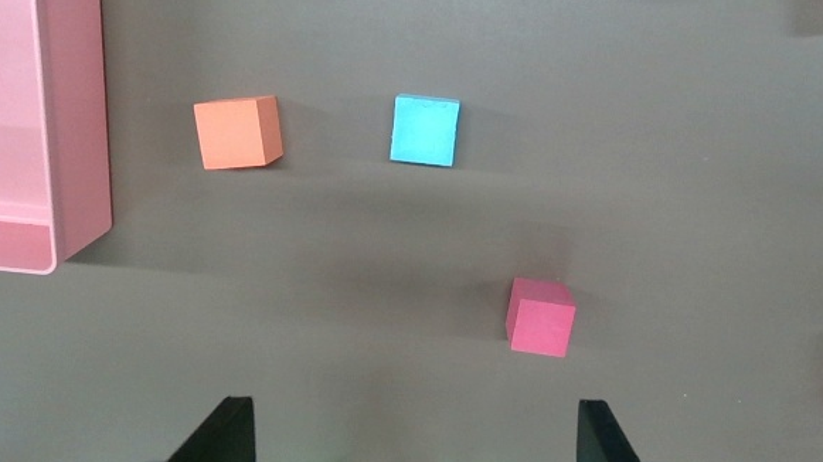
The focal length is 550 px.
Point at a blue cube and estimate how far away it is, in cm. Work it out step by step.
Pixel: (425, 121)
Opposite edges: (421, 164), (428, 96)
Span in the image = √((428 − 421)² + (164 − 96)²) = 68 px
Physical span ≈ 6.4 cm
Distance = focal length × physical span ÷ span in the image = 550 × 6.4 ÷ 68 = 51.8 cm
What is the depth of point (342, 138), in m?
0.58
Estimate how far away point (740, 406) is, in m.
0.66
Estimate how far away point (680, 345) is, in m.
0.64
